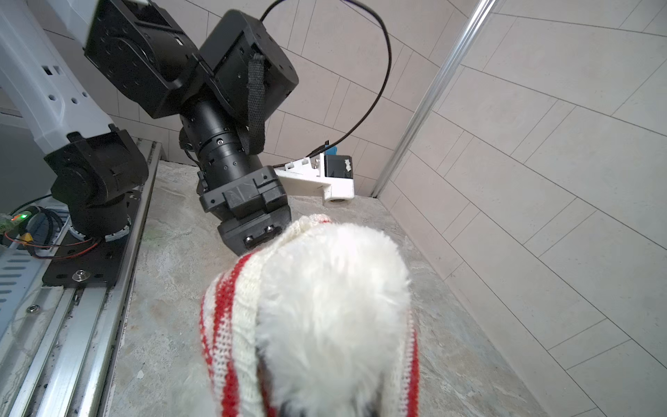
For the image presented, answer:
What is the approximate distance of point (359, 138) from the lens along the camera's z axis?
801mm

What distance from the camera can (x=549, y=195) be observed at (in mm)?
517

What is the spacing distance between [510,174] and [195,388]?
75.2 centimetres

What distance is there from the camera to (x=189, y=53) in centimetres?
22.2

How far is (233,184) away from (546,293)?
2.183ft

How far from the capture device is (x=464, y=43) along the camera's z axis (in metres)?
0.69

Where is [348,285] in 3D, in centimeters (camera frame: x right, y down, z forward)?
(0.7, 1.5, 6.3)

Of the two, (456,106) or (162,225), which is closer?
(162,225)

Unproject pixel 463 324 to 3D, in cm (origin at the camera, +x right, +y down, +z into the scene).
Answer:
(34.4, 22.7, 56.6)

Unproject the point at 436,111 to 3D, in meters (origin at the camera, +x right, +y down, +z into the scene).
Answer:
(0.378, -0.347, 0.768)

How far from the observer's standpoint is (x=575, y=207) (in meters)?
0.48

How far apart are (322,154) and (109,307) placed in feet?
1.09

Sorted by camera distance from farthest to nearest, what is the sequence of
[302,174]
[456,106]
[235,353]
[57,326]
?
[456,106] > [57,326] > [302,174] > [235,353]

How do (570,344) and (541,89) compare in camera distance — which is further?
(541,89)

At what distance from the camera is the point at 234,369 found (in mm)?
69

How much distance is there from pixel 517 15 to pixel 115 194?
36.71 inches

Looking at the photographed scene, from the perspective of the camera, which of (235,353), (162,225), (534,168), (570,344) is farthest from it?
(534,168)

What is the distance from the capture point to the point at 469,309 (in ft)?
2.08

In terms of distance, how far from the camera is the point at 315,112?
2.293 ft

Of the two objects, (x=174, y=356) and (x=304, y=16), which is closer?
(x=174, y=356)

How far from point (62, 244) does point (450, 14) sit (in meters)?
0.98

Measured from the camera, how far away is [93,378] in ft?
0.83

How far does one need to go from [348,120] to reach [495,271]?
0.57m
